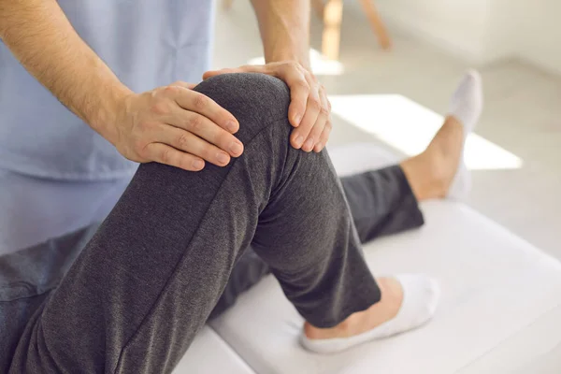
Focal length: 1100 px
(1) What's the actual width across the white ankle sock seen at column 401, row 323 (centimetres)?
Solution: I'd say 8.6 centimetres.
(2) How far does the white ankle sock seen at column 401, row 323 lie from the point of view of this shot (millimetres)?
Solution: Close to 1684 millimetres.
